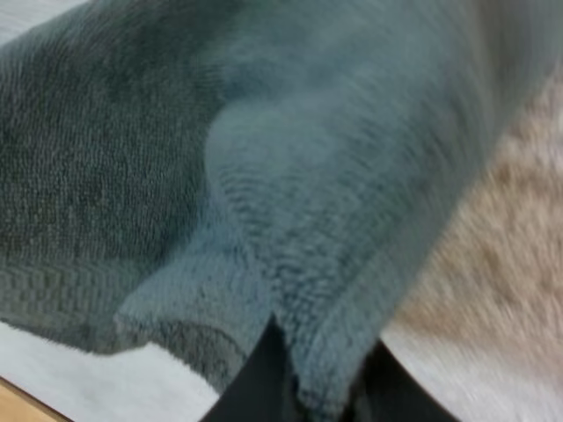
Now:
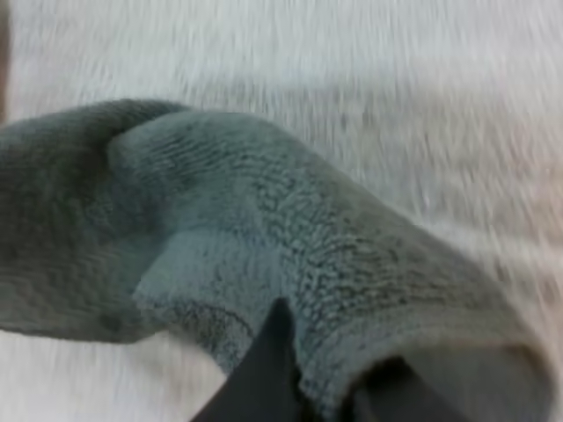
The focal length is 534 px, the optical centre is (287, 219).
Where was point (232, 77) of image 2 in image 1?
out of view
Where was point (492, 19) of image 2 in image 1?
out of view
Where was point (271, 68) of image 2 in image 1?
out of view
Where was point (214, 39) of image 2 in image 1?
out of view
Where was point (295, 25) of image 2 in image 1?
out of view
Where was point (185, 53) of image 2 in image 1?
out of view
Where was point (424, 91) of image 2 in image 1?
out of view
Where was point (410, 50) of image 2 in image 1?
out of view
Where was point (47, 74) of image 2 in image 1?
out of view
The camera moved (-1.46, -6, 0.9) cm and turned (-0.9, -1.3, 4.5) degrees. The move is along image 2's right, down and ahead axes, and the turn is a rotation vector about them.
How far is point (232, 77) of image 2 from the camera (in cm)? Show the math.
In image 1: out of view, so can't triangulate
Depth by eye ≈ 28.9 cm
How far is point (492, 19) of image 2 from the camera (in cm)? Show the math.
In image 1: out of view, so can't triangulate
Depth by eye ≈ 23.0 cm
